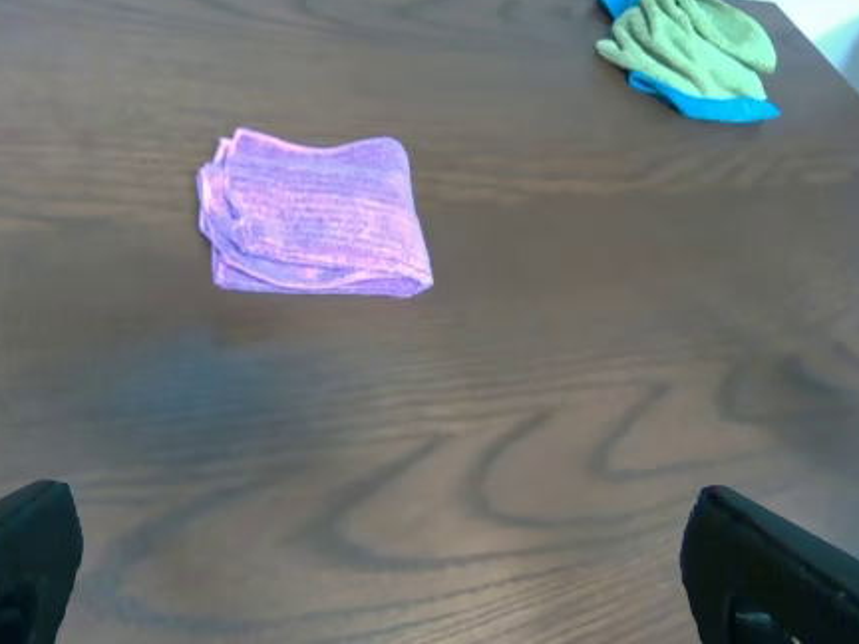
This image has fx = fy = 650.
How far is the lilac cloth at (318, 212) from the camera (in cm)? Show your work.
Physical size ≈ 14.1 cm
Edges: (202, 208), (417, 217)
Size in pixels = √((417 - 202)² + (217 - 208)²) = 215 px
Depth = focal length · physical size / size in pixels = 650 · 14.1 / 215 = 42.6 cm
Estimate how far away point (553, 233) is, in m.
0.533
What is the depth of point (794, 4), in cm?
101.2
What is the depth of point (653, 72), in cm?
69.0
